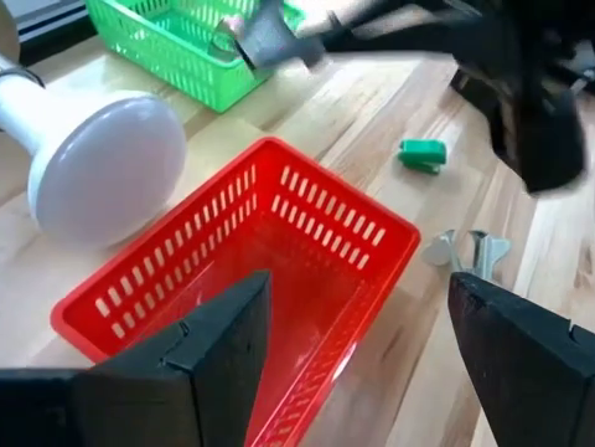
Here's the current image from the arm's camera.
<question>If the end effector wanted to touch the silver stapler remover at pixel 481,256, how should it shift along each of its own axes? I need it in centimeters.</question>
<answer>Right: 9.9 cm, down: 6.1 cm, forward: 16.2 cm.</answer>
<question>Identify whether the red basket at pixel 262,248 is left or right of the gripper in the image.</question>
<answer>Left.</answer>
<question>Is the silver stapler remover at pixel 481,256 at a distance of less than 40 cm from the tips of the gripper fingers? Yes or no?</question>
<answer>Yes.</answer>
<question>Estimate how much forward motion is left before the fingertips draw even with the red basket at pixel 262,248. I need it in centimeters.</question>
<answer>15.0 cm.</answer>
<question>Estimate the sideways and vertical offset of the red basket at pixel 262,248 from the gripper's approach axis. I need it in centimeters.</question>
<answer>Left: 5.4 cm, down: 5.0 cm.</answer>
